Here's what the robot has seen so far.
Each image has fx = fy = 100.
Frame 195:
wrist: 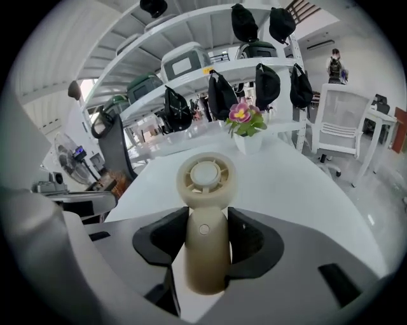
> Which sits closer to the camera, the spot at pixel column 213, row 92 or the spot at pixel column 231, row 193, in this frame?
the spot at pixel column 231, row 193
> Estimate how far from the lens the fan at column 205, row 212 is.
8.5 cm
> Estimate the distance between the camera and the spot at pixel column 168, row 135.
113.2 cm
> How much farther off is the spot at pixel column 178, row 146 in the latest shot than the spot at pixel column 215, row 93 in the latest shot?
26.4 cm
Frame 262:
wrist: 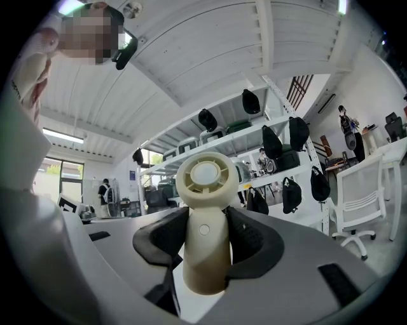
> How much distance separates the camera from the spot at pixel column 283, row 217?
65.7 cm
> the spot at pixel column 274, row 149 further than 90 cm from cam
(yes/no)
no
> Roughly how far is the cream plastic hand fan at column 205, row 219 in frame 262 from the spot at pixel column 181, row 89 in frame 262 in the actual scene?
217.1 cm
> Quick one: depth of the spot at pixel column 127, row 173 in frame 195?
55.1 cm
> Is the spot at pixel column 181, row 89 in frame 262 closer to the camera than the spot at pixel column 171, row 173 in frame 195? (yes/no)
no
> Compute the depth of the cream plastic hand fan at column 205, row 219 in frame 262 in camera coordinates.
8.2 cm
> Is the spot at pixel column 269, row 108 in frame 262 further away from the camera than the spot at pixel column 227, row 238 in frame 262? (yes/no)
yes
